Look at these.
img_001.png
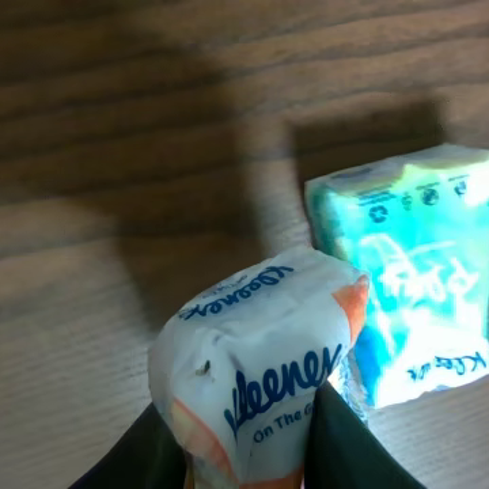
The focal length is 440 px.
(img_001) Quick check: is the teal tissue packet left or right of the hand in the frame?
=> right
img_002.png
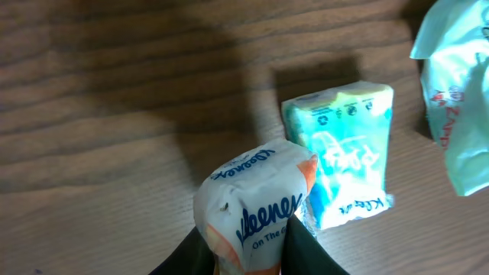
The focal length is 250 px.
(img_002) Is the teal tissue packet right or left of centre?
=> right
